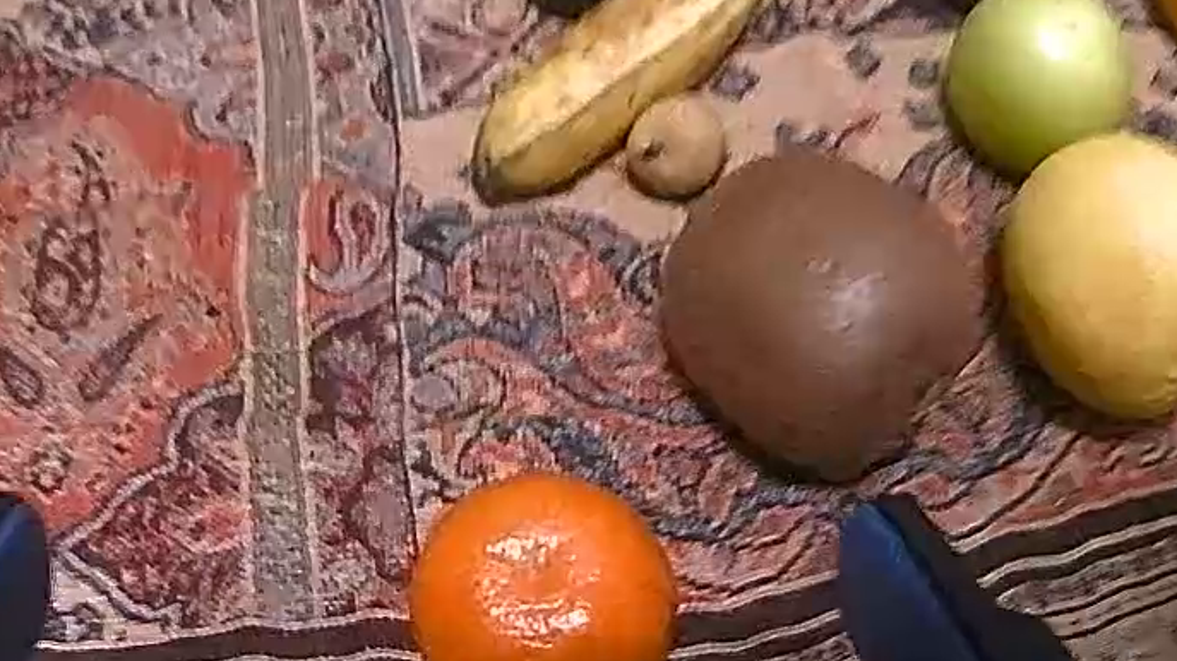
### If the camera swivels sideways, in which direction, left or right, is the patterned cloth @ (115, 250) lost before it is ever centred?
Right

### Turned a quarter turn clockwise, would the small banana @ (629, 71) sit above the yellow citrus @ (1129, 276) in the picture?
Yes

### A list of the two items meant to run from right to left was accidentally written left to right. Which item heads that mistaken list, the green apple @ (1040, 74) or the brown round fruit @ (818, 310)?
The brown round fruit

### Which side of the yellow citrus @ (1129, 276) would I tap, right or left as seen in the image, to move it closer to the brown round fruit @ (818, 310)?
Right

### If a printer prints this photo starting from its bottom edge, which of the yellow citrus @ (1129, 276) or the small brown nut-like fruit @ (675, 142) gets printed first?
The yellow citrus

